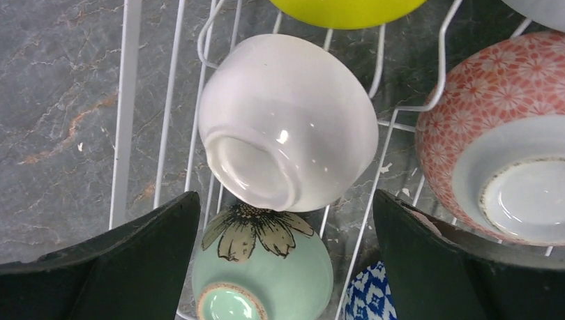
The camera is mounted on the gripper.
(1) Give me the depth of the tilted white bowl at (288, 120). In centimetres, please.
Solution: 13.7
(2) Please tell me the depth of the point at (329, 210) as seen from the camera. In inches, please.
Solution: 10.2
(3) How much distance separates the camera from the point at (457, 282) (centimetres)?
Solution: 7.3
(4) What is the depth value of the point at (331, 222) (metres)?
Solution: 0.261
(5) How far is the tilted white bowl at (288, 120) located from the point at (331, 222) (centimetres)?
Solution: 14.9
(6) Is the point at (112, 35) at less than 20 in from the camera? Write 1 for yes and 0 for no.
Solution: 1
